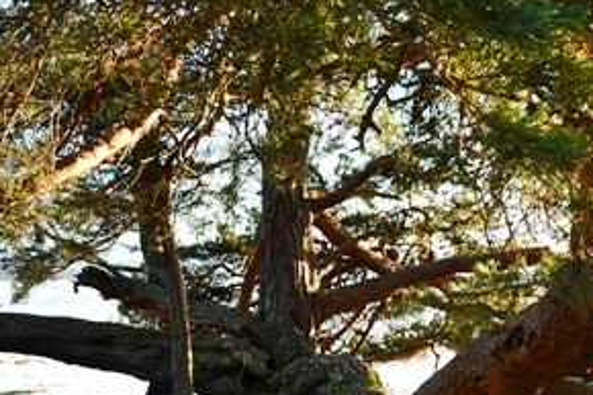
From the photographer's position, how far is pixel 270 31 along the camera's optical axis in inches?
141

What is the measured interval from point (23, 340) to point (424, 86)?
6.57 meters

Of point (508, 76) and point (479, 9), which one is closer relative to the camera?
point (479, 9)

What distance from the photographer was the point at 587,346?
14.1 feet

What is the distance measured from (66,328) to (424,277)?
3569mm

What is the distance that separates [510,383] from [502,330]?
371 mm

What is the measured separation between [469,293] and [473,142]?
1093 mm

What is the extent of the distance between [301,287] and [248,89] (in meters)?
5.05

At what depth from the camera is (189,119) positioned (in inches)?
202

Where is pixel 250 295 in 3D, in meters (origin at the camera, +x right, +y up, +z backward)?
(-0.49, -1.05, -9.93)

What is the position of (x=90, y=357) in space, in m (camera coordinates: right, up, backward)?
(-2.05, -1.59, -9.07)

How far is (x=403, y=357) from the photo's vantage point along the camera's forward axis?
31.4 ft

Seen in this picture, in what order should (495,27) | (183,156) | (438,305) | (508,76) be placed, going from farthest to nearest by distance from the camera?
(183,156)
(438,305)
(508,76)
(495,27)

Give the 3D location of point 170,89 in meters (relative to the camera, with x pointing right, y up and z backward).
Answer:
(-0.60, 0.51, -4.39)

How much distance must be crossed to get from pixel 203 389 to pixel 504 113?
616 centimetres

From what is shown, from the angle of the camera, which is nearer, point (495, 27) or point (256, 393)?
point (495, 27)

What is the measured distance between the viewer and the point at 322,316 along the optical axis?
914 cm

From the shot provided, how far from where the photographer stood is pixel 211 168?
21.7 feet

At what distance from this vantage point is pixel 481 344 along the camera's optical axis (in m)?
5.01

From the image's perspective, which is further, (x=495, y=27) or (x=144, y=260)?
(x=144, y=260)

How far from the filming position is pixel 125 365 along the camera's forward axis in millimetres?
8979

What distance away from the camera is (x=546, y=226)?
13.1ft

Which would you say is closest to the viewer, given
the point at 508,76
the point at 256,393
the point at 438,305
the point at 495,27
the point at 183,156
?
the point at 495,27
